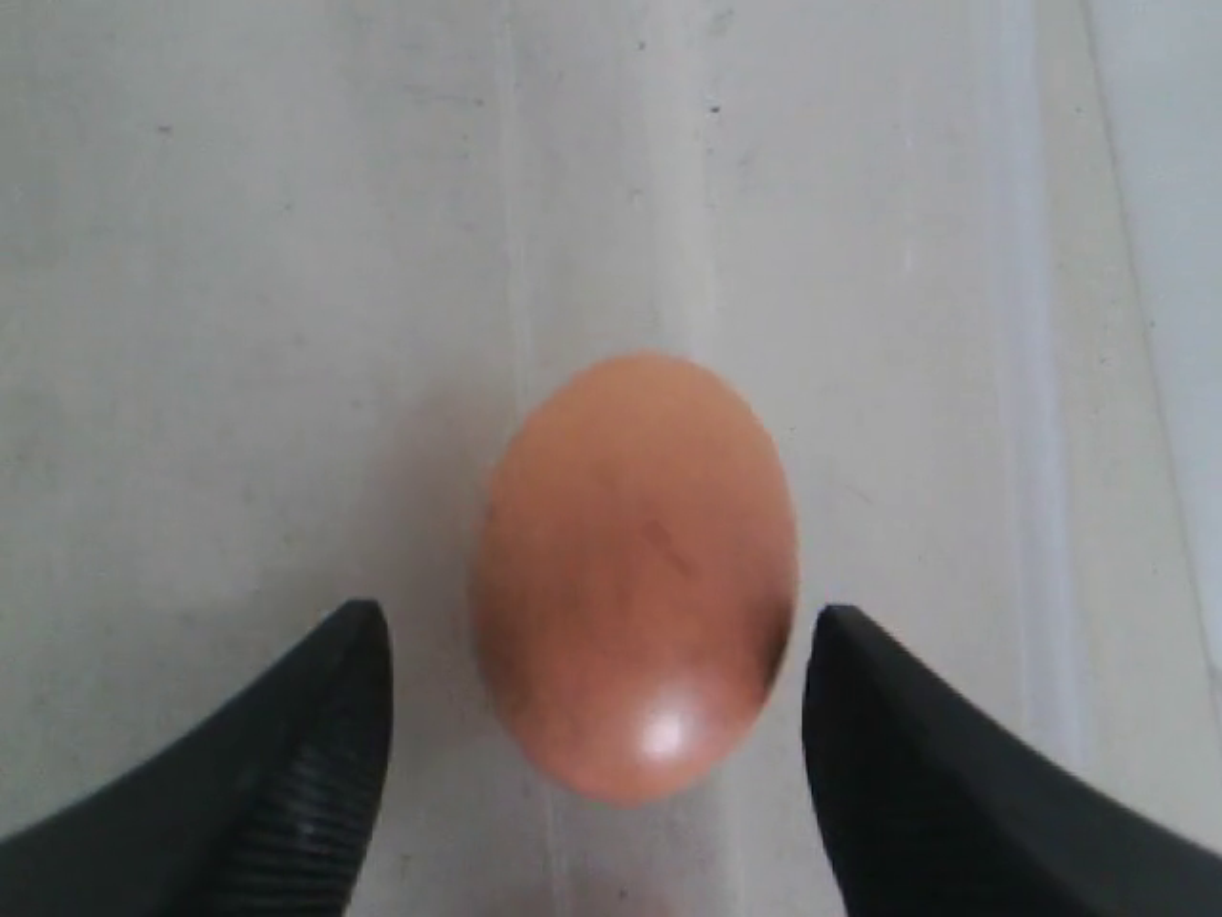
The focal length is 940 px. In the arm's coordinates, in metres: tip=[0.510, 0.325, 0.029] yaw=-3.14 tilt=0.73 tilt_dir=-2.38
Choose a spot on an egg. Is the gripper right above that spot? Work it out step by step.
Egg: at (634, 572)
Spot straight below the gripper: (604, 669)
Offset right in the picture ~ -0.005 m (measured in the arm's xy plane; from this camera angle, the point appears right of the landing spot)
Offset up in the picture ~ 0.013 m
Picture right, in the arm's axes = (cos(yaw), sin(yaw)) = (cos(-3.14), sin(-3.14)) = (-1.000, -0.002)
Picture up, in the arm's axes = (-sin(yaw), cos(yaw)) = (0.002, -1.000)
Move = offset right * picture right + offset up * picture up = -0.005 * (-1.000, -0.002) + 0.013 * (0.002, -1.000) = (0.005, -0.013) m
Target = tip + move = (0.510, 0.325) + (0.005, -0.013) = (0.515, 0.312) m
Distance to move = sqrt(0.005**2 + (-0.013)**2) = 0.014 m
Lined up (within 0.02 m)? 0.014 < 0.02, so yes
